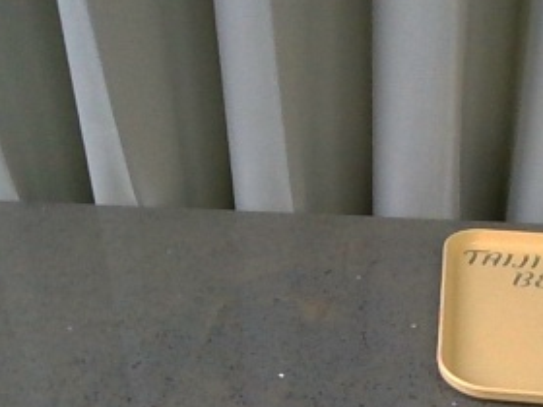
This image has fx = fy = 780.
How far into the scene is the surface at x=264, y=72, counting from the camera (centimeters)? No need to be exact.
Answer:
Approximately 66 cm
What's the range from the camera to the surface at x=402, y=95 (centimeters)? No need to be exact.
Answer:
Approximately 67 cm
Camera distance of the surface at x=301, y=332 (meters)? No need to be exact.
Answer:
Approximately 0.56 m
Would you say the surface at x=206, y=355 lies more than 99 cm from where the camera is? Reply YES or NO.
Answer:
NO
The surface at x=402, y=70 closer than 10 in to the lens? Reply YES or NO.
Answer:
NO
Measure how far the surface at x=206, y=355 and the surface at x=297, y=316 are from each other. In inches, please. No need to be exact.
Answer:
Approximately 3 in
